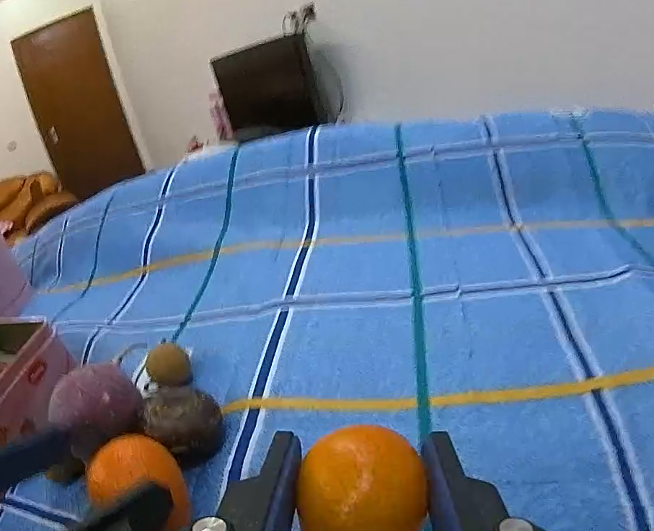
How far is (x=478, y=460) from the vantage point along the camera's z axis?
5.86 inches

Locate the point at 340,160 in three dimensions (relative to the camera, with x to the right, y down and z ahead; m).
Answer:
(0.011, -0.091, 0.376)

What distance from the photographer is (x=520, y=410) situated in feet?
0.54

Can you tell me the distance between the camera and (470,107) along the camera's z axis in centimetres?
138.7

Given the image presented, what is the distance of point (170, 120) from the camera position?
3316mm

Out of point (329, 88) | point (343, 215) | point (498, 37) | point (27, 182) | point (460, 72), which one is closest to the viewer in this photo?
point (343, 215)

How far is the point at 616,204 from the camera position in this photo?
0.29m

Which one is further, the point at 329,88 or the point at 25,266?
the point at 329,88

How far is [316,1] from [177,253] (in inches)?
66.25

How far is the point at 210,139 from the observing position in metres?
2.94

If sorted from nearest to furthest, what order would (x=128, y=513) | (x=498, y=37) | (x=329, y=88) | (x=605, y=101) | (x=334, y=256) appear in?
(x=128, y=513)
(x=334, y=256)
(x=605, y=101)
(x=498, y=37)
(x=329, y=88)

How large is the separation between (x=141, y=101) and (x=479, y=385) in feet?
13.79

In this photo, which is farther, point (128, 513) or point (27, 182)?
point (27, 182)

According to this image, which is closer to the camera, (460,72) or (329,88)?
(460,72)

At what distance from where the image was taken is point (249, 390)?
212 mm

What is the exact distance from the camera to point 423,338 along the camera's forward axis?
0.718 feet

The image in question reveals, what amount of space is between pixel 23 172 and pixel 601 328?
182.29 inches

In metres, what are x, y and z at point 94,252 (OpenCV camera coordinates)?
(-0.246, -0.021, 0.424)

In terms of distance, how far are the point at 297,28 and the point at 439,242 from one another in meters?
1.79

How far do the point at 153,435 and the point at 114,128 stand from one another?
459.3 cm

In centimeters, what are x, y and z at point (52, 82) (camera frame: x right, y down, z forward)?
(-265.7, -187.5, 345.2)

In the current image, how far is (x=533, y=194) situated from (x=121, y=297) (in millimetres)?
350

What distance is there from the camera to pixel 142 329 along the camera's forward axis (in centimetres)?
30.1
